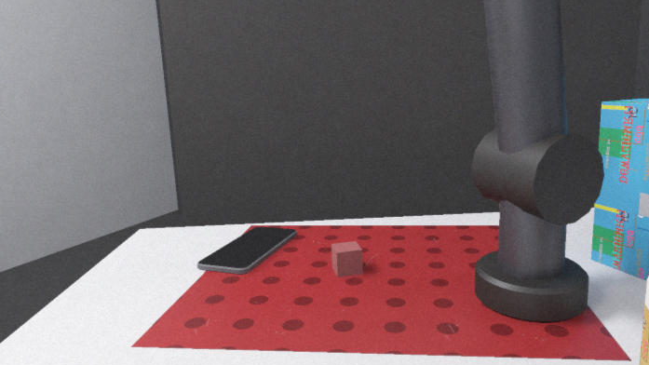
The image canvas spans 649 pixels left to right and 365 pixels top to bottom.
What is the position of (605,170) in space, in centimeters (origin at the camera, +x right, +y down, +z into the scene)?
(33.5, -1.4, 54.0)

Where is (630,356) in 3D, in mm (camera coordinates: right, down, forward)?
(257, 146, 385)

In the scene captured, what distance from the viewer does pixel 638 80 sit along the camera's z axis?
2359 mm

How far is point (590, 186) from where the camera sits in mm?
428

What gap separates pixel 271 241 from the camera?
68.1 centimetres

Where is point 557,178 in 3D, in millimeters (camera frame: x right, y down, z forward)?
(210, -4, 413)

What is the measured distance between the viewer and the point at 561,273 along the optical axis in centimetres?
46.2

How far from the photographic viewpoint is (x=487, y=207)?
3.417ft

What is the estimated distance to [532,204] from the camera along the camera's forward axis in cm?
41.6

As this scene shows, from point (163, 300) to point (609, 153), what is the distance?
1.765 ft

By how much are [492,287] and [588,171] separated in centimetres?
14.4

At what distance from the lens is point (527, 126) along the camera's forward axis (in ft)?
1.379

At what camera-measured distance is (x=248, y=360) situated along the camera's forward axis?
0.418 m

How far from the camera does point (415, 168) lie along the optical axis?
1.023 metres

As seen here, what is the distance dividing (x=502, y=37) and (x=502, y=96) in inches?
2.10
